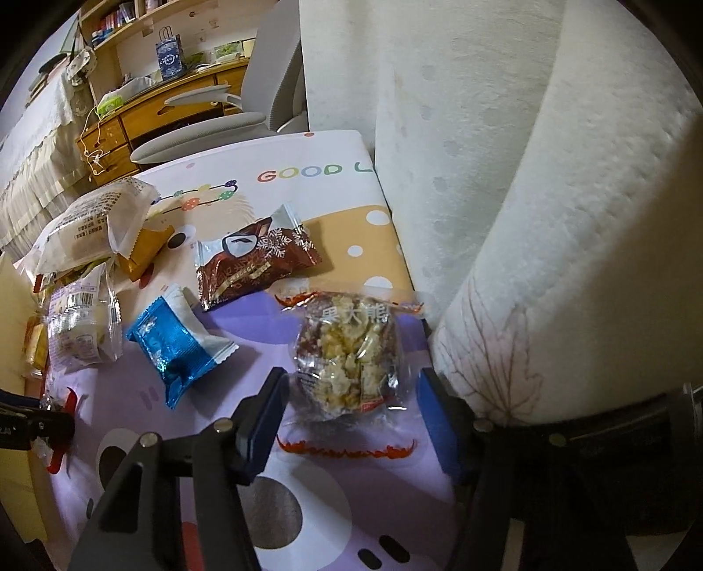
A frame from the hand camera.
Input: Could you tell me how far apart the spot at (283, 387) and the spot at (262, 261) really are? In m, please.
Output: Roughly 0.078 metres in a straight line.
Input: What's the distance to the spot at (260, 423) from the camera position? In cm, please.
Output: The camera is 7.8 centimetres from the spot at (260, 423).
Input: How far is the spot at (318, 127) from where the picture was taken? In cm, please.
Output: 34.4 centimetres.
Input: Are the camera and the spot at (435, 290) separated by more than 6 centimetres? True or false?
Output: True
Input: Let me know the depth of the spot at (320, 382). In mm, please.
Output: Somewhere near 102 millimetres.
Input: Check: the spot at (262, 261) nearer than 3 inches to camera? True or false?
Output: False
